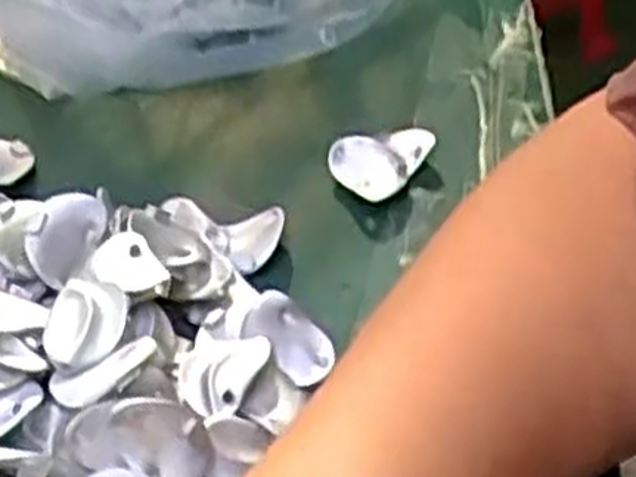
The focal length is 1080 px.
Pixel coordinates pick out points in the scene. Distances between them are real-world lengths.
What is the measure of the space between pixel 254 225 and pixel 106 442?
0.396 feet

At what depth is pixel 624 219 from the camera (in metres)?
0.306

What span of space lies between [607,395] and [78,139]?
262 mm

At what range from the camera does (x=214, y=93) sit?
47.0cm

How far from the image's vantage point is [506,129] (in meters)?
0.468

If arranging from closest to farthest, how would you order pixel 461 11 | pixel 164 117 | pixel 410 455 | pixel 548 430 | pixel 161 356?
pixel 410 455 < pixel 548 430 < pixel 161 356 < pixel 164 117 < pixel 461 11

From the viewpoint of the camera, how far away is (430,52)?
19.54 inches

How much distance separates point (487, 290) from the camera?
285mm

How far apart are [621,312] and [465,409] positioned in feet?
0.209

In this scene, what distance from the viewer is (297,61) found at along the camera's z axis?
1.590ft

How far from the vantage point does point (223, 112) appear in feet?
1.527

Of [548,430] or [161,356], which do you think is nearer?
[548,430]

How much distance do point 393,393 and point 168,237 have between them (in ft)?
0.523

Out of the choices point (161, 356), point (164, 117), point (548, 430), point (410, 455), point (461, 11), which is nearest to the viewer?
point (410, 455)

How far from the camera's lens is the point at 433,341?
273 mm

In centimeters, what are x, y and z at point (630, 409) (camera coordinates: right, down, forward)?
(8.5, 4.7, 30.0)

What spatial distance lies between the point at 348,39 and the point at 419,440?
0.281 m

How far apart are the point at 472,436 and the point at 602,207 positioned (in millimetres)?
89

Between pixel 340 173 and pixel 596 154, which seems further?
pixel 340 173

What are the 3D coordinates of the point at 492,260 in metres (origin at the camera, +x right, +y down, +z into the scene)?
(0.047, 0.006, 0.294)

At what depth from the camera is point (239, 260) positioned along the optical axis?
40.5cm

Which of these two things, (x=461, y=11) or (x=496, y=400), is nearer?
(x=496, y=400)

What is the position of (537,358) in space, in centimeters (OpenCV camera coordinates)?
(5.5, 3.0, 27.4)
